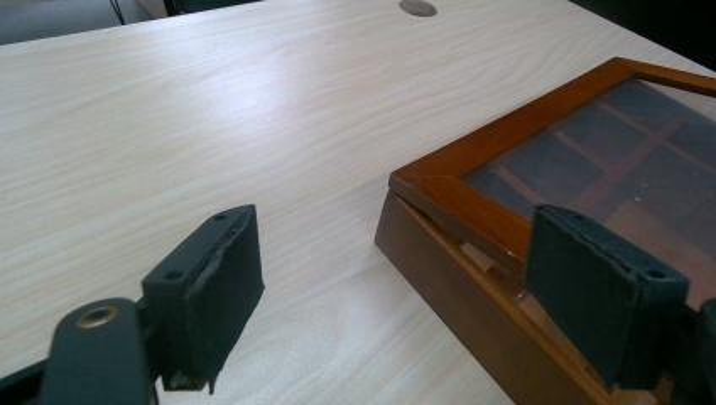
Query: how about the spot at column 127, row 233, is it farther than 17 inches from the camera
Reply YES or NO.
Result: NO
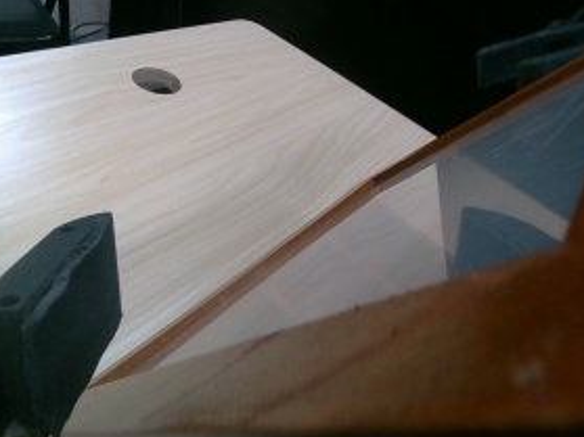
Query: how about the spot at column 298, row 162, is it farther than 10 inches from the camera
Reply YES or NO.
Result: YES
